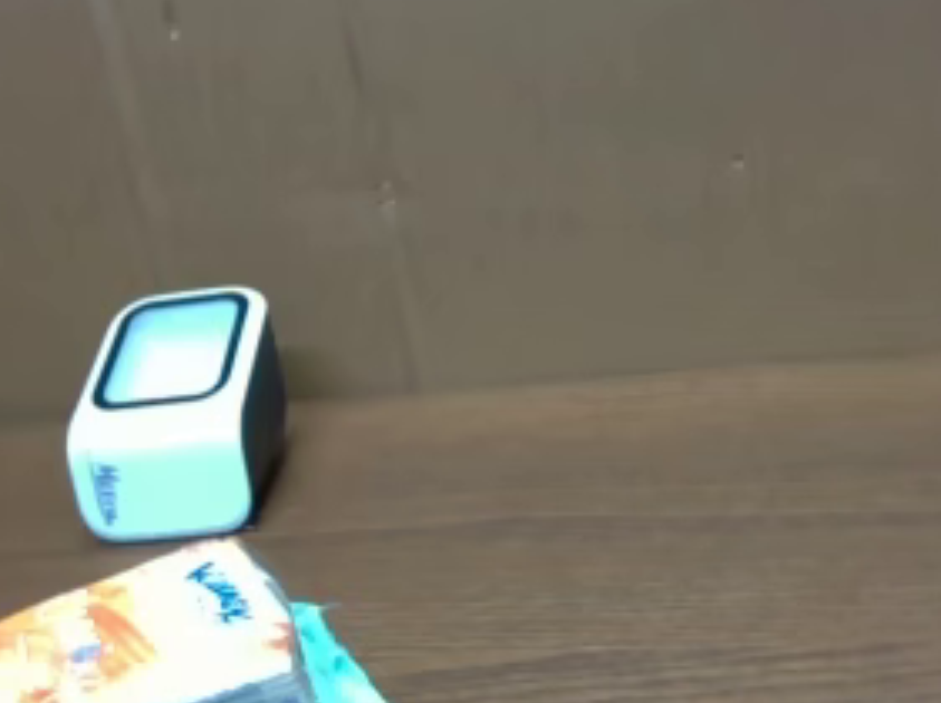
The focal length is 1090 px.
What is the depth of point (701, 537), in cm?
45.8
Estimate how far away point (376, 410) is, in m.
0.63
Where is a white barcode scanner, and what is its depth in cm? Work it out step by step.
Location: (175, 433)
Edges: (67, 429), (283, 402)
Apparent span = √((283 - 67)² + (429 - 402)²) = 218 px
Actual span ≈ 10.8 cm
Depth = focal length × actual span / apparent span = 1090 × 10.8 / 218 = 54.0 cm
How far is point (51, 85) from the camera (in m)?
0.61
